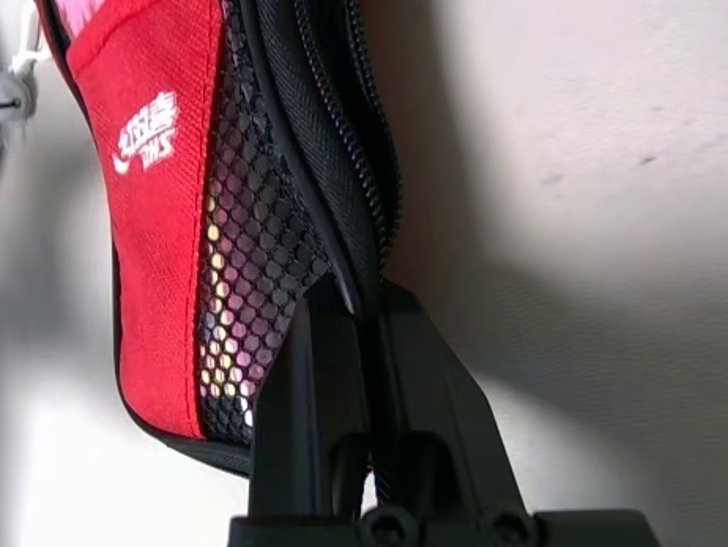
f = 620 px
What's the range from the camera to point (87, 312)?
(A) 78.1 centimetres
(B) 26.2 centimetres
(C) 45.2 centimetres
(B) 26.2 centimetres
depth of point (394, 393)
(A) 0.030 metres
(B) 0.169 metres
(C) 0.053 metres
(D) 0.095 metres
(D) 0.095 metres
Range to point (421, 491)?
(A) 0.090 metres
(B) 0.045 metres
(A) 0.090 metres
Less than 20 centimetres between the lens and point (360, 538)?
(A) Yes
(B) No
(A) Yes
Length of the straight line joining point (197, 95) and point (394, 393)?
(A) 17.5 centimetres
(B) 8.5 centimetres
(B) 8.5 centimetres
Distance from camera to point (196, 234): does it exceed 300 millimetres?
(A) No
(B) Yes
(A) No
